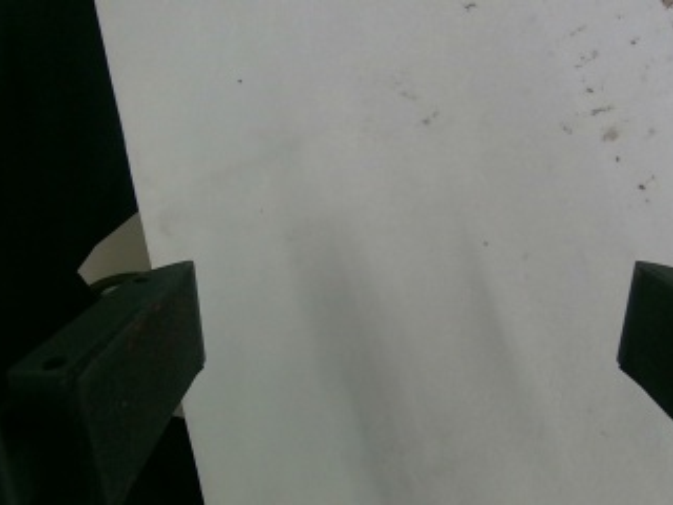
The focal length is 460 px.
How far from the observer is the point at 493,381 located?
0.159 meters

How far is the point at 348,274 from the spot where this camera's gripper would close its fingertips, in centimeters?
6.4

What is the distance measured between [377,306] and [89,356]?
0.117 meters

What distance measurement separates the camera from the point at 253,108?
0.629 feet

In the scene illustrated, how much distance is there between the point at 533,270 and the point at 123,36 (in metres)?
0.200

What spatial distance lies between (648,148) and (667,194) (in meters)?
0.019

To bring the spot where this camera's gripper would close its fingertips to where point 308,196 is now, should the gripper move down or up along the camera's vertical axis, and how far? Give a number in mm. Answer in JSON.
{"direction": "up", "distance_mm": 28}

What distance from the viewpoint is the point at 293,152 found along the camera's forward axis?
0.186m

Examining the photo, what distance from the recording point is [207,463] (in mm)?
173

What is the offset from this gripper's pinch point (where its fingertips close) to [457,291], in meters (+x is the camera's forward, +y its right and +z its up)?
(0.055, 0.028, -0.008)

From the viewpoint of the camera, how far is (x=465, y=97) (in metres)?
0.177

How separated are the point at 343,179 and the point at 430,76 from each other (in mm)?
54

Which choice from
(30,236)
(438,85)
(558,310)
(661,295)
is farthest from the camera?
(30,236)

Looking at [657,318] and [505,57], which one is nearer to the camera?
[657,318]

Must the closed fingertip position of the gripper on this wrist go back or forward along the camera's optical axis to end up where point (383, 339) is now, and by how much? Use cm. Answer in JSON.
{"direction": "forward", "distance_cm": 5.7}

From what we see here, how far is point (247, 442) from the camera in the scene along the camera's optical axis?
171mm

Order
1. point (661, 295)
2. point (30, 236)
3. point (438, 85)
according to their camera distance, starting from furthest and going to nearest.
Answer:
point (30, 236) → point (438, 85) → point (661, 295)

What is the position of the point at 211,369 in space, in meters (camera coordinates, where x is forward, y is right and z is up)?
(0.178, -0.047, -0.045)

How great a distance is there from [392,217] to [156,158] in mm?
102

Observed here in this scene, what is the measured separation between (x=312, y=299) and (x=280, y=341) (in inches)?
0.78

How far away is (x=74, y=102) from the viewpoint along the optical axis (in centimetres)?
30.9

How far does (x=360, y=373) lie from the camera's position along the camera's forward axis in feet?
0.551

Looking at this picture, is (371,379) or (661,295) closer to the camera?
(661,295)

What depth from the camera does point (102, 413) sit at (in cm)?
6.5

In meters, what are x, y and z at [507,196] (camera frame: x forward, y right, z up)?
(0.168, 0.065, 0.021)

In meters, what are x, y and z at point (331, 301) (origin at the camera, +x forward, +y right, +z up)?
(0.174, -0.002, -0.019)
